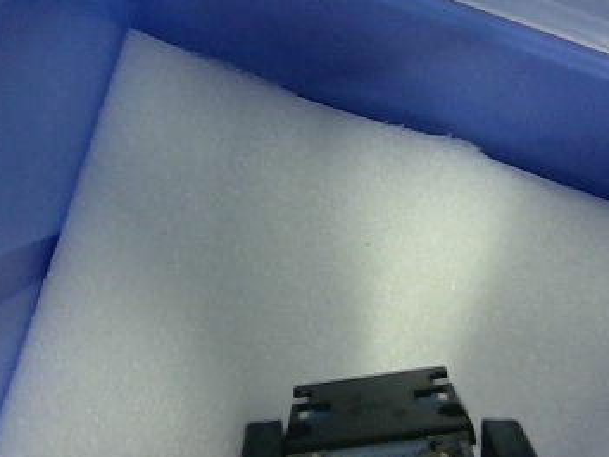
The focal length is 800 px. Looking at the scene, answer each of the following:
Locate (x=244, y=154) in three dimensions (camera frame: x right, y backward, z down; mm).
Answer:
(-15, -192, -18)

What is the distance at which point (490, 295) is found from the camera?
0.653ft

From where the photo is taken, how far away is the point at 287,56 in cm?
18.2

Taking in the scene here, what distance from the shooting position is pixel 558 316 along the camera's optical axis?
200 mm

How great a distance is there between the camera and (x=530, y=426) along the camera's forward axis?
203mm

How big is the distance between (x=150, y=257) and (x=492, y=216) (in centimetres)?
8.4

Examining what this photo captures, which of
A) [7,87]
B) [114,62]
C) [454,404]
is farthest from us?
[114,62]

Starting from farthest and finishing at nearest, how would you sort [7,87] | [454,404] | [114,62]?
[114,62] > [454,404] > [7,87]

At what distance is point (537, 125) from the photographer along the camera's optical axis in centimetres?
18.1

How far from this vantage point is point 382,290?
19.8cm

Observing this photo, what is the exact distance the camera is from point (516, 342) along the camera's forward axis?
201 millimetres

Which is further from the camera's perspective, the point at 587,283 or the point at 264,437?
the point at 587,283

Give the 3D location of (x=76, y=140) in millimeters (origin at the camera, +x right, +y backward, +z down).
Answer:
(-51, -180, -20)

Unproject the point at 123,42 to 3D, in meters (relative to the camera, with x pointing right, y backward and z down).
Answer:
(-0.042, -0.187, -0.044)

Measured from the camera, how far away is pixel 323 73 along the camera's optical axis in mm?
185

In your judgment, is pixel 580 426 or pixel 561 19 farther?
pixel 580 426

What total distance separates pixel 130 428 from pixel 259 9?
0.106 m

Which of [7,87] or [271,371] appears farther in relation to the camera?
[271,371]

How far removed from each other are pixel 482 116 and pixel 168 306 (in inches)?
3.45

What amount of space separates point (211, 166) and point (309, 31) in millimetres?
42

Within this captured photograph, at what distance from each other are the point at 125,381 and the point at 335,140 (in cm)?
7.8

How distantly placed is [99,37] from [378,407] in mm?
95

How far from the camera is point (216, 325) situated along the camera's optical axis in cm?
19.8
